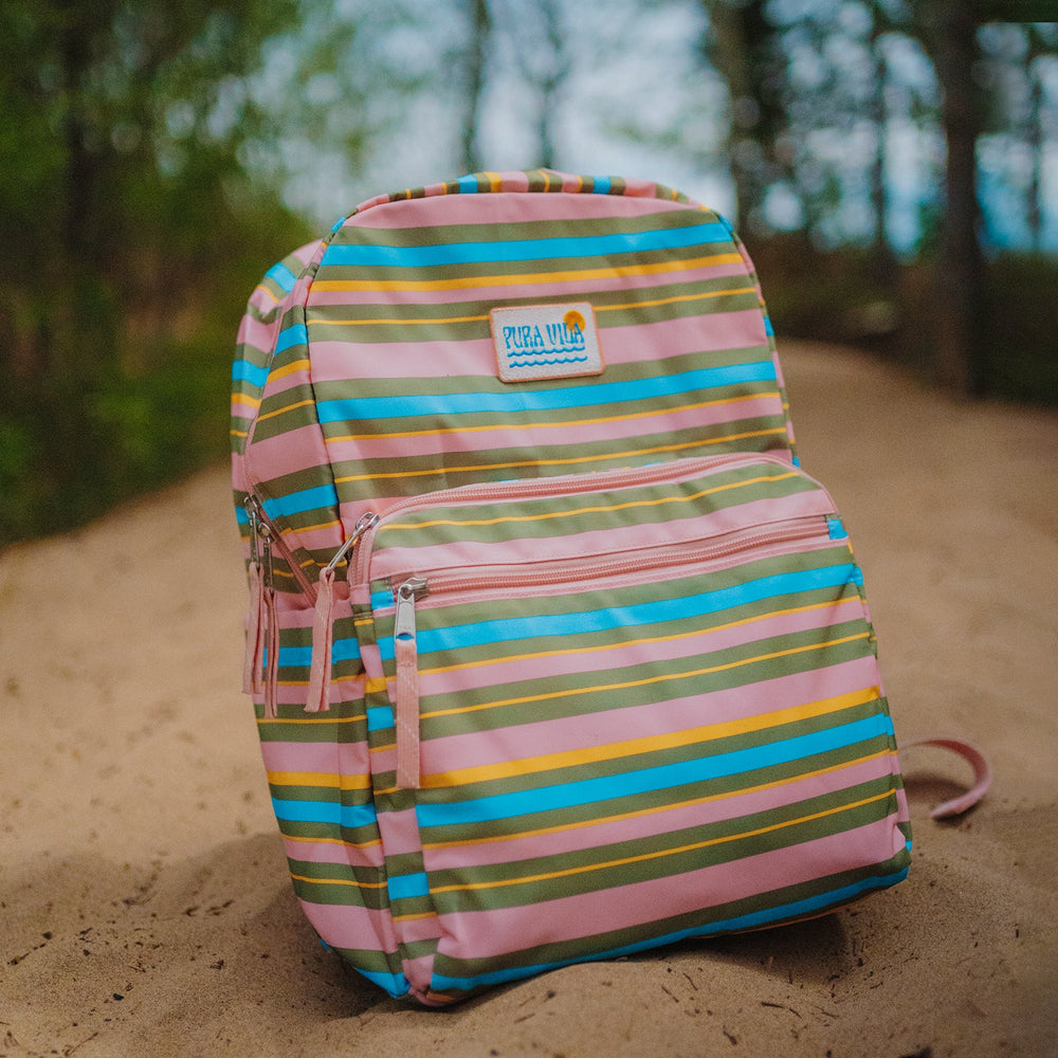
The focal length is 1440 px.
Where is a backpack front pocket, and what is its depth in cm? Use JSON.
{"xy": [625, 713], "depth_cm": 72.8}
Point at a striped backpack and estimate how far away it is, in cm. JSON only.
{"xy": [544, 589], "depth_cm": 74.0}
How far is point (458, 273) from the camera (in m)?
0.779
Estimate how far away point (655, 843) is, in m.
0.719
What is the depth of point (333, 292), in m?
0.746
